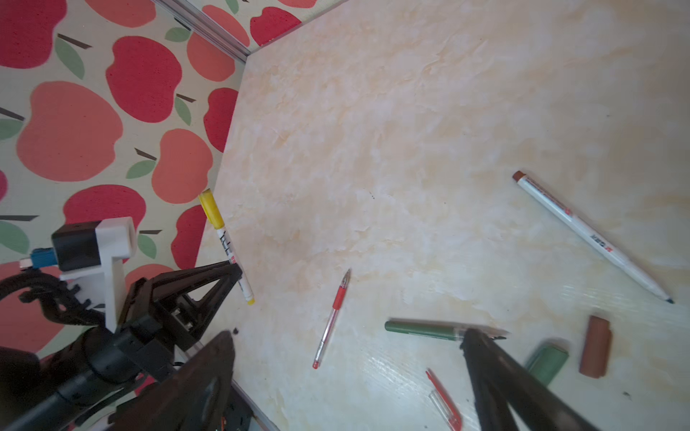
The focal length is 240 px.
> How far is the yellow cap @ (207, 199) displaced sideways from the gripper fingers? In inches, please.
Left: 5.6 inches
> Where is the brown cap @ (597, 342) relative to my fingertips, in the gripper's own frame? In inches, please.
Right: 7.5 inches, then down: 3.2 inches, then forward: 2.2 inches
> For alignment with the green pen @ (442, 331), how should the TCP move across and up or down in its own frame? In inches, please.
Right: 3.9 inches, then down: 5.2 inches
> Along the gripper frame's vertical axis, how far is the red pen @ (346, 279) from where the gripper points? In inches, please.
Down: 6.0 inches
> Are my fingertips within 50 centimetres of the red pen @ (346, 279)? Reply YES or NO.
YES
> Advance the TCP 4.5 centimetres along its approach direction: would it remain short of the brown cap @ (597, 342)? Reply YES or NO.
YES
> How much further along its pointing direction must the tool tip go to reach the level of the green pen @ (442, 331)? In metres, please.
0.104 metres
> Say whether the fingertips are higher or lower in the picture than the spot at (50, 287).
Lower
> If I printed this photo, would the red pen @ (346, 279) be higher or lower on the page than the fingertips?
Higher
